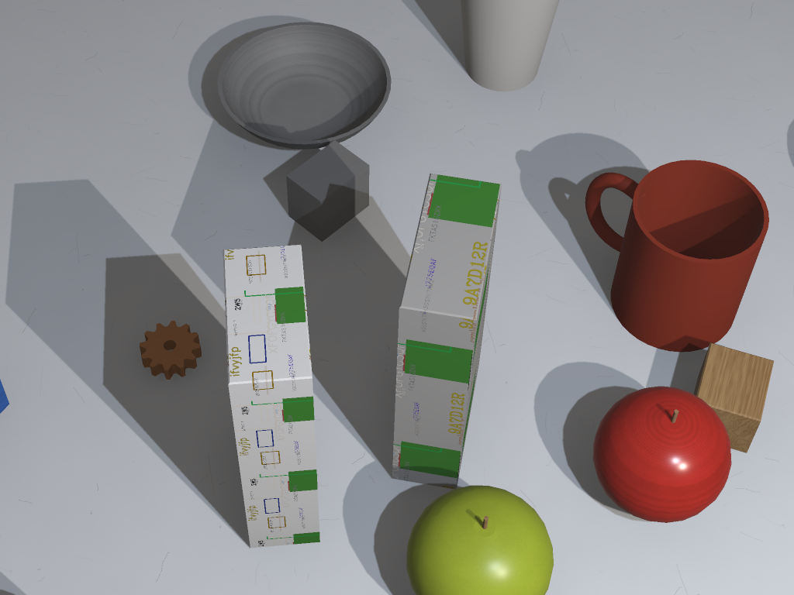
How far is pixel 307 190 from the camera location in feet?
3.00

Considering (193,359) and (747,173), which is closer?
(193,359)

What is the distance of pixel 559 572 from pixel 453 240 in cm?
21.5

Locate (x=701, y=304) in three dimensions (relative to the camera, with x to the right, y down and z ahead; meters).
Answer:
(0.188, 0.005, 0.853)

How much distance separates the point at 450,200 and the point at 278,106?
12.31 inches

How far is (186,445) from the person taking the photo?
843mm

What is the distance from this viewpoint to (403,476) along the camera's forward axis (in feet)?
2.72

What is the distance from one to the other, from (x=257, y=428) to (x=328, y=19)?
1.549 feet

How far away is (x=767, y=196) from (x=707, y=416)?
25.2 cm

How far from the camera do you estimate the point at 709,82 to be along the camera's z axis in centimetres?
104.4

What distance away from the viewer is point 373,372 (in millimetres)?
879

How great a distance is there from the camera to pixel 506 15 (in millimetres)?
961

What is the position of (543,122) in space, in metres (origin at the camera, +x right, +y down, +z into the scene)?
(0.107, -0.129, 1.014)

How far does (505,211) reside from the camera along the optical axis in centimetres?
96.2

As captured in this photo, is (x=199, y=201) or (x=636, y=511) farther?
(x=199, y=201)

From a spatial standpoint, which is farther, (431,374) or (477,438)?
(477,438)

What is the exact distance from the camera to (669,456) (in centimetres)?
76.7
